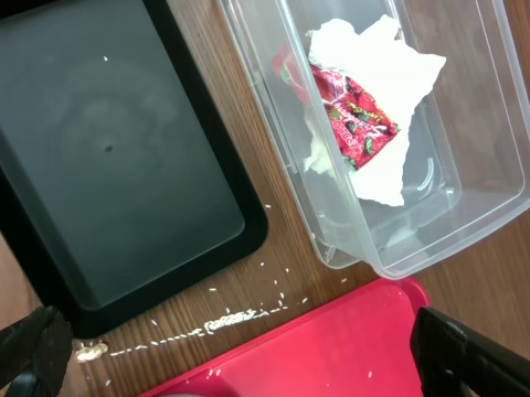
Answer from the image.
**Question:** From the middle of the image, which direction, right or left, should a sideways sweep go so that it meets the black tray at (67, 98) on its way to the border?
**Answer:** left

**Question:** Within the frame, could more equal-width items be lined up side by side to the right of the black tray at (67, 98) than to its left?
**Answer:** yes

